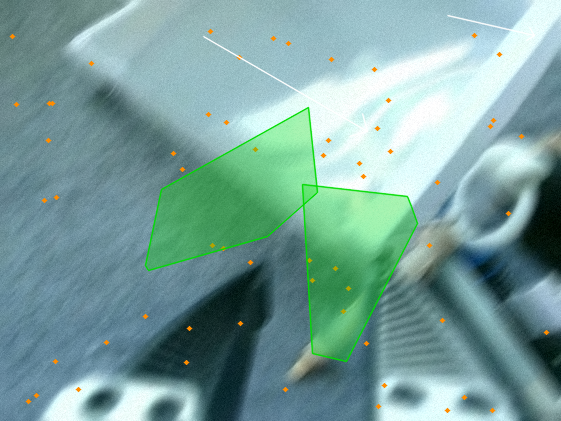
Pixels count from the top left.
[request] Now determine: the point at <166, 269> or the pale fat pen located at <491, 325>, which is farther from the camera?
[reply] the point at <166, 269>
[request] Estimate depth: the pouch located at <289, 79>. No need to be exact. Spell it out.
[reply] nine inches
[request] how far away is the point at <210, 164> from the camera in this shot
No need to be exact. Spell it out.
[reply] nine inches
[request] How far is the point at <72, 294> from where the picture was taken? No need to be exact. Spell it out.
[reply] eight inches
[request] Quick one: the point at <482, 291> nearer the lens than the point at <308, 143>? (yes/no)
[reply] yes
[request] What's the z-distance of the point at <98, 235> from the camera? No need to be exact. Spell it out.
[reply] nine inches
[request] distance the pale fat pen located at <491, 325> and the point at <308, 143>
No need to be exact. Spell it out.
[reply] four inches
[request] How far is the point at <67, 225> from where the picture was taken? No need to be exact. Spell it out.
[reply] nine inches
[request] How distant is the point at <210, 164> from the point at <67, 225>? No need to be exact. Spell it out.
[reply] four inches
